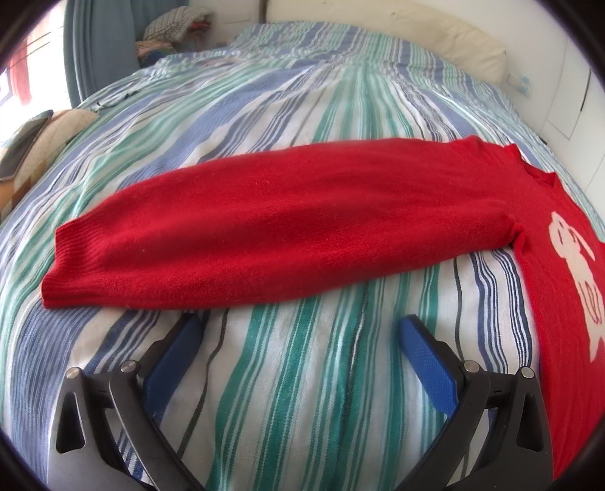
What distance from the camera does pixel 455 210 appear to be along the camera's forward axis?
12.4cm

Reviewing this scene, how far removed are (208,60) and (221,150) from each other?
2.340 feet

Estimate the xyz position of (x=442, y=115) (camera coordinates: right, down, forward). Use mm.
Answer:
(228, -216, 274)

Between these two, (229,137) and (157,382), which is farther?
(229,137)

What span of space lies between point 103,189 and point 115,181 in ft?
0.040

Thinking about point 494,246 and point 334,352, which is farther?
point 494,246

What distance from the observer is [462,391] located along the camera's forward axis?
5.0 cm

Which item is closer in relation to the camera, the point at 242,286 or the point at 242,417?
the point at 242,417

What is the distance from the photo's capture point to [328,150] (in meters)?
0.144

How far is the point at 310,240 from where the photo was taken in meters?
0.104

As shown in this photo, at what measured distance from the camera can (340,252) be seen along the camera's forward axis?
10.1cm

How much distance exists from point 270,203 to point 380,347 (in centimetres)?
8.1

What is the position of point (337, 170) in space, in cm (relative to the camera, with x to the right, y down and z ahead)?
(2.2, -4.7, 13.1)

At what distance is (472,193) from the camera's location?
5.53 inches

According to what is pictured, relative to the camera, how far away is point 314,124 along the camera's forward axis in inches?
7.08

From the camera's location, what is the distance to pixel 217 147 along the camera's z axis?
0.512 feet

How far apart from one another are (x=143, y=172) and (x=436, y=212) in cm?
20.4

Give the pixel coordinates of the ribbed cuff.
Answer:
(72,264)
